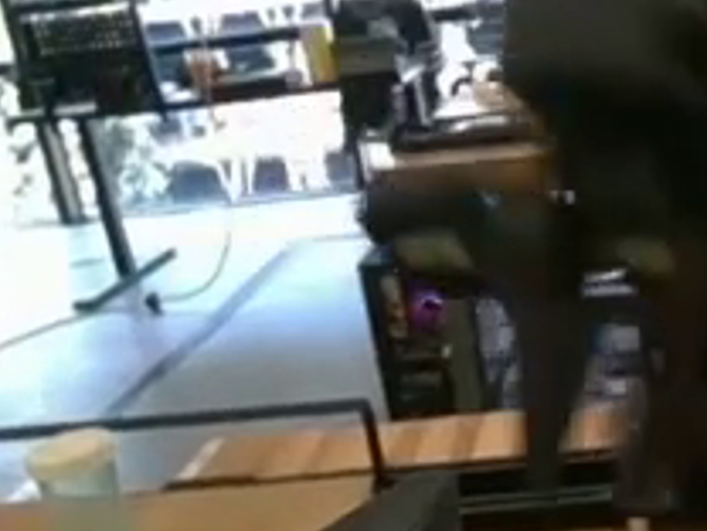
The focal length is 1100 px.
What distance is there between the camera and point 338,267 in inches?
172.30

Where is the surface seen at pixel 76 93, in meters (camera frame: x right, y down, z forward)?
(-0.977, -0.628, 4.469)

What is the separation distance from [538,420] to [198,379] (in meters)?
3.15

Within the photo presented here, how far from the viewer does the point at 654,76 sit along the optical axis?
0.28 metres

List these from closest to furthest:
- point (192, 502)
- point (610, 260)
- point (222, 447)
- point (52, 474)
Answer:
1. point (610, 260)
2. point (52, 474)
3. point (192, 502)
4. point (222, 447)

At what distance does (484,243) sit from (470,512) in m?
0.38

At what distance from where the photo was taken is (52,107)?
4480 mm

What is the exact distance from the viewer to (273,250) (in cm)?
471.6

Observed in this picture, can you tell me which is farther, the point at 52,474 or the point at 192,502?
the point at 192,502

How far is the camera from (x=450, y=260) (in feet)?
1.13

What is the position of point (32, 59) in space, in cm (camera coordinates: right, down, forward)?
(-112.5, -74.6, 446.3)

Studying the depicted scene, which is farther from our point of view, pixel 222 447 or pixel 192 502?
pixel 222 447

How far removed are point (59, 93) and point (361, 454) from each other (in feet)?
12.72

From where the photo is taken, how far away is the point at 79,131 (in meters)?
4.58

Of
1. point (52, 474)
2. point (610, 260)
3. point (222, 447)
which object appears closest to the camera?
point (610, 260)

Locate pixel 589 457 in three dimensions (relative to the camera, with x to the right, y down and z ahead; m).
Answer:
(0.156, 0.127, 0.714)

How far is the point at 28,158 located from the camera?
4.86m

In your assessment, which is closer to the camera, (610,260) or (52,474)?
(610,260)

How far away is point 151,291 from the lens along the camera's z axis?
4456mm

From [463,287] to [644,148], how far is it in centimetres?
7.8

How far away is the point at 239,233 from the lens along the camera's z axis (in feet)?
15.79

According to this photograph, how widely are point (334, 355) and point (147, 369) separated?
606 mm

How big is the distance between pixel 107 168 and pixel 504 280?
180.49 inches
